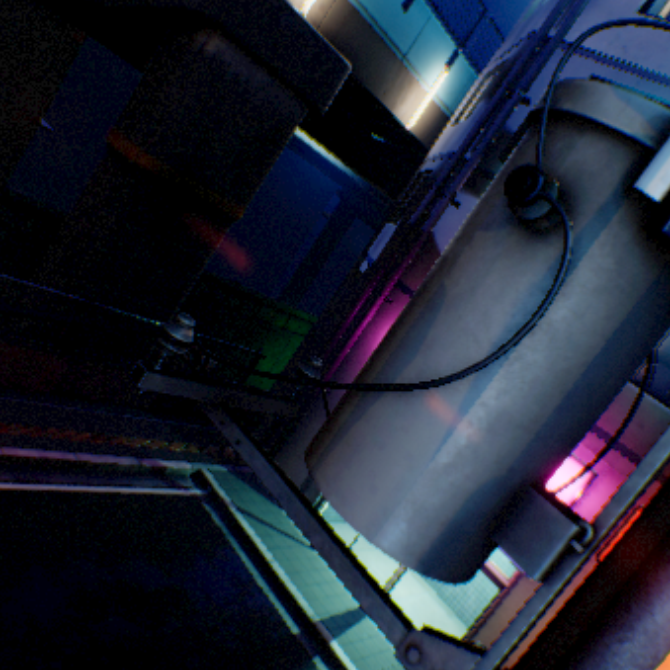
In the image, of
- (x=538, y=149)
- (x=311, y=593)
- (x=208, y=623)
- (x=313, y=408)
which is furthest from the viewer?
(x=313, y=408)

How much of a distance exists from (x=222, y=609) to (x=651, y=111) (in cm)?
1070

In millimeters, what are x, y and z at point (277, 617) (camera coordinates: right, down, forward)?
(-1018, 5087, 11351)

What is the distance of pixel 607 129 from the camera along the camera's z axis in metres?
1.88

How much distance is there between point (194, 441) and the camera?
49.1 feet

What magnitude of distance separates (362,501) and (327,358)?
12.7 meters

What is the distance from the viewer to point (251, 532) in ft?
42.4

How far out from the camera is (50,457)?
36.8ft

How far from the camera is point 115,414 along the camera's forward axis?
1393 centimetres

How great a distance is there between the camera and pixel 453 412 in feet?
6.55

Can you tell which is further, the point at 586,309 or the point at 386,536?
the point at 386,536

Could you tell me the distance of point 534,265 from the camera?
6.34 feet

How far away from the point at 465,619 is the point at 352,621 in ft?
13.3

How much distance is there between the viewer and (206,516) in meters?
12.9

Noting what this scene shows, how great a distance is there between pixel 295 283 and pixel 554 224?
205 ft

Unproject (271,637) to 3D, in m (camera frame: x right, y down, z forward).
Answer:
(-1.07, 5.17, 10.79)

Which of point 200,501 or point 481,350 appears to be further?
point 200,501

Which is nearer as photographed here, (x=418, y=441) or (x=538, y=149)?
(x=538, y=149)

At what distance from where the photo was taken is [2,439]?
10.9 metres

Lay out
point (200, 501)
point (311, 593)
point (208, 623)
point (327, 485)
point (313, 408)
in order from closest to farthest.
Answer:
point (327, 485) → point (208, 623) → point (311, 593) → point (200, 501) → point (313, 408)

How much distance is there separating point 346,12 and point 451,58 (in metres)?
4.11

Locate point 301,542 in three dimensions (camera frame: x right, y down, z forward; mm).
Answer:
(-717, 4527, 13756)

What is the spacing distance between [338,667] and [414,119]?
1422 centimetres
